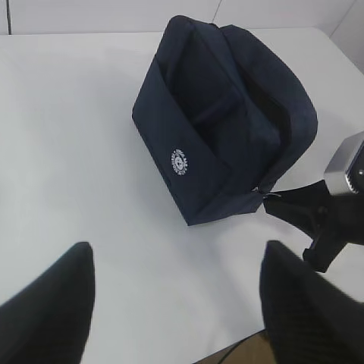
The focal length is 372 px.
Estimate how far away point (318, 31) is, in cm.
94.3
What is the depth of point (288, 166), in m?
0.438
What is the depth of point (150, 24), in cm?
72.7
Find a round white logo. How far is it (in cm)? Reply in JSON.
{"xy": [179, 161], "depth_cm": 48.5}
